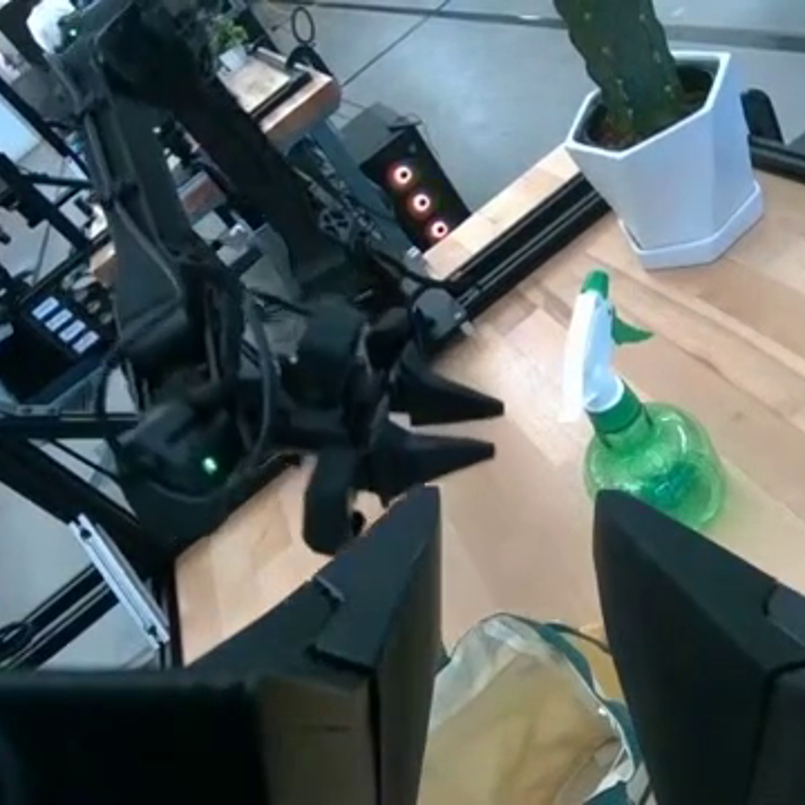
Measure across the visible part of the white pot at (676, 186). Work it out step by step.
Real span ≈ 12.1 cm
Edge pixels: (606, 199), (745, 131)
Span in the image = √((745 - 606)² + (199 - 131)²) = 155 px
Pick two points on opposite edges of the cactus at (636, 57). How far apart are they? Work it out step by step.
Real span ≈ 6.2 cm
Edge pixels: (589, 74), (667, 46)
Span in the image = √((667 - 589)² + (74 - 46)²) = 83 px
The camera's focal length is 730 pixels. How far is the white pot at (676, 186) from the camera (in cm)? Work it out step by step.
Distance = focal length × real span / span in the image = 730 × 12.1 / 155 = 57.0 cm
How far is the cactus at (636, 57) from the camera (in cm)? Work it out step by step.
Distance = focal length × real span / span in the image = 730 × 6.2 / 83 = 54.5 cm
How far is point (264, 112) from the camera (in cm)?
186.3
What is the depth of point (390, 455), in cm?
44.7
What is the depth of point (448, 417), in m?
0.48
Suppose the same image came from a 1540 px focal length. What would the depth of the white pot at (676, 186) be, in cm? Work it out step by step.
Distance = focal length × real span / span in the image = 1540 × 12.1 / 155 = 120.2 cm
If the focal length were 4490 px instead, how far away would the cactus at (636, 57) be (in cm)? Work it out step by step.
Distance = focal length × real span / span in the image = 4490 × 6.2 / 83 = 335.4 cm
